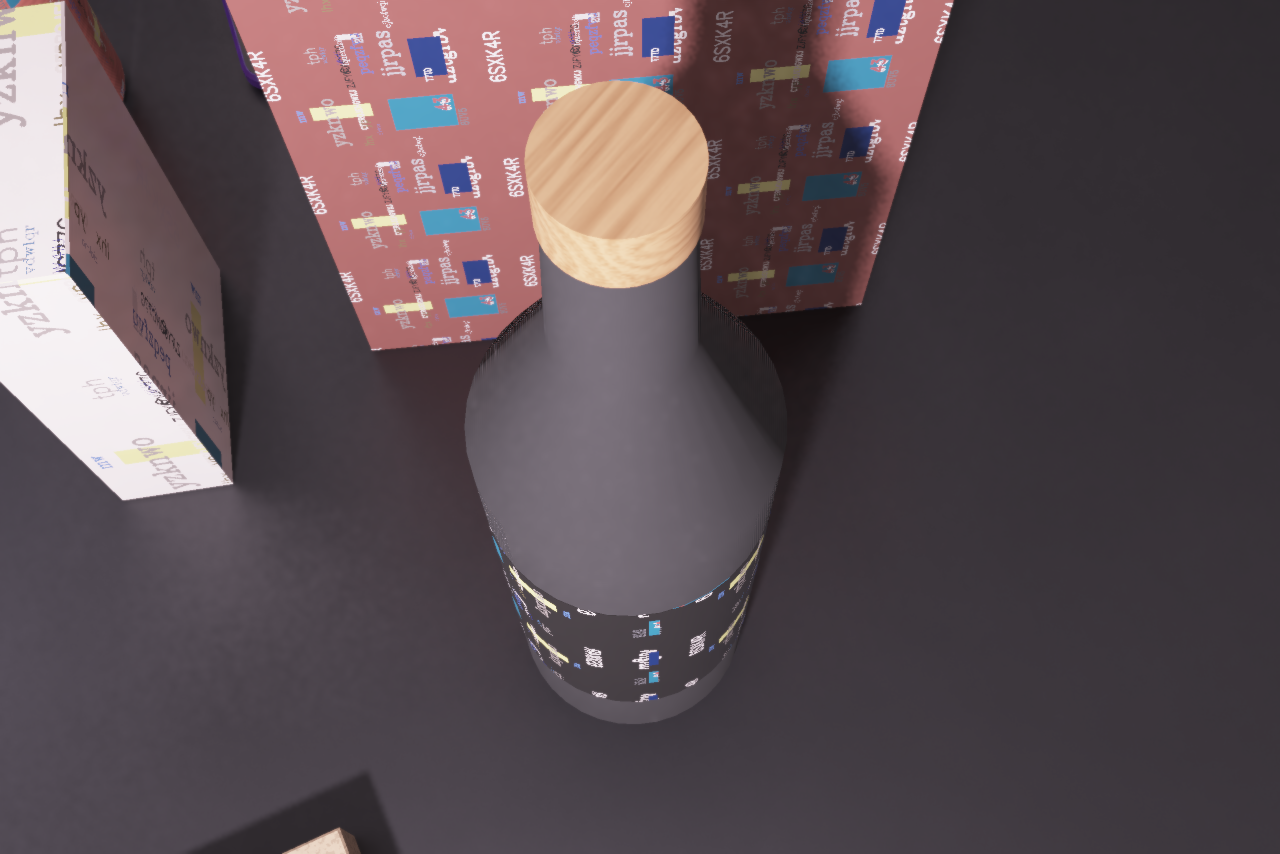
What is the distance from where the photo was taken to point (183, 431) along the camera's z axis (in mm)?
488

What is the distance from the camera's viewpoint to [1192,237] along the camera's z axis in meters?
0.574

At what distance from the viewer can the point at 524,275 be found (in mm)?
514

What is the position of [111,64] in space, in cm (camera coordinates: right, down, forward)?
(-20.8, -14.3, 58.1)

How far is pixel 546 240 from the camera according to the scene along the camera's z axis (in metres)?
0.247

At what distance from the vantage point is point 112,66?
1.910ft

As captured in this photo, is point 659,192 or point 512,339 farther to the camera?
point 512,339

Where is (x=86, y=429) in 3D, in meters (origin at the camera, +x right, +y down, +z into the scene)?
(-0.178, 0.001, 0.475)

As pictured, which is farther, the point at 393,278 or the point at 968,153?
the point at 968,153

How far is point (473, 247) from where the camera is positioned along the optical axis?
1.613 feet

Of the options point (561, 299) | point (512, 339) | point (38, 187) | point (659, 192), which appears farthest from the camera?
point (38, 187)

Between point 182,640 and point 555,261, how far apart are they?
32.1 cm

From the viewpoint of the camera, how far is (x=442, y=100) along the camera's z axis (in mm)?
412

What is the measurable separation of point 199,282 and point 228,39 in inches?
5.26

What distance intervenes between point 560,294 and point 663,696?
23.3cm

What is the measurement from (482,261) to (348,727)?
16.6 cm

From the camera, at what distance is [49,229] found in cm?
39.0
